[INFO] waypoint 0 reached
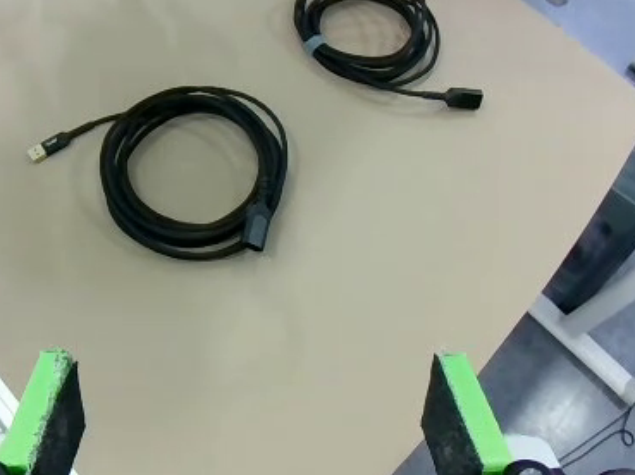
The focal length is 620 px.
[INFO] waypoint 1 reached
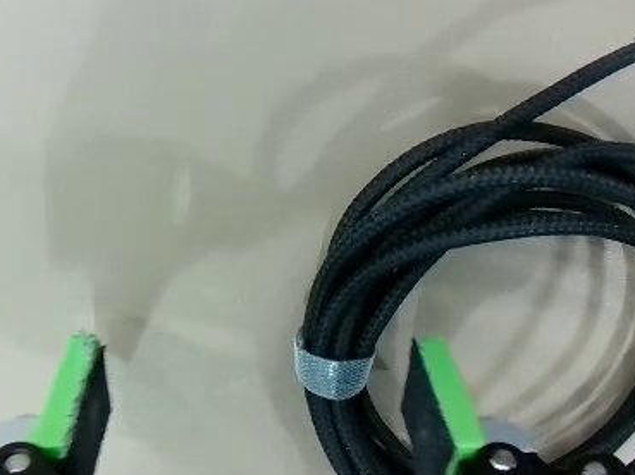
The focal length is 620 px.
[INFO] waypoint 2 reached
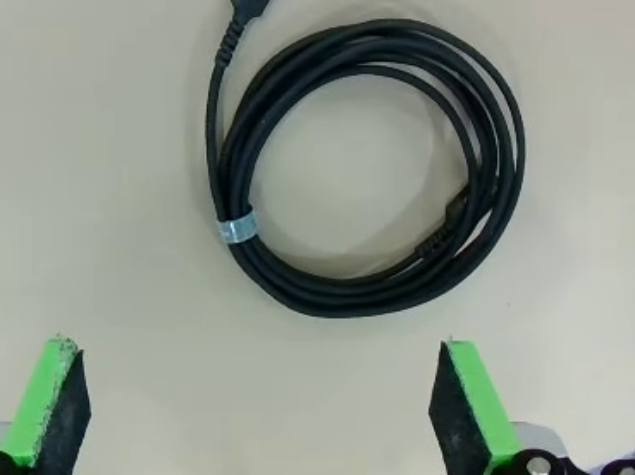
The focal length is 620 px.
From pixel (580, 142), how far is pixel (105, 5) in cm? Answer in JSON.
{"result_cm": 24.4}
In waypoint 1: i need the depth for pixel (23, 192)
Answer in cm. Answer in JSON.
{"result_cm": 13.6}
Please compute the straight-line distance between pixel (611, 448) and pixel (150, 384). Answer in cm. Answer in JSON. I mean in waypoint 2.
{"result_cm": 37.9}
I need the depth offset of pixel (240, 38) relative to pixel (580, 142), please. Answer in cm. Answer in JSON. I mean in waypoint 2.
{"result_cm": -7.0}
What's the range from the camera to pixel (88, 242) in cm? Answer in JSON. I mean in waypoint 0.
{"result_cm": 44.2}
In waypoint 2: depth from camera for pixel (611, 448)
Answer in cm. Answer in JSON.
{"result_cm": 46.0}
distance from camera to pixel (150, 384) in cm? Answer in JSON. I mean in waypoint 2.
{"result_cm": 30.5}
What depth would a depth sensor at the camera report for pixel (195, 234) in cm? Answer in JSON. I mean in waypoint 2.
{"result_cm": 27.5}
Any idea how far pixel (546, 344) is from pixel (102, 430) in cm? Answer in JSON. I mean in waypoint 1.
{"result_cm": 11.6}
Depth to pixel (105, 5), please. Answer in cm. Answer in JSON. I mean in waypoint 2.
{"result_cm": 22.1}
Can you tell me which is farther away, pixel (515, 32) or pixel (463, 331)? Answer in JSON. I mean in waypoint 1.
{"result": "pixel (463, 331)"}
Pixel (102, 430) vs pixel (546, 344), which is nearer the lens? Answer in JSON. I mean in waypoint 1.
{"result": "pixel (102, 430)"}
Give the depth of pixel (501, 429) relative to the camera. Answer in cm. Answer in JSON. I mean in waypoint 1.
{"result_cm": 11.2}
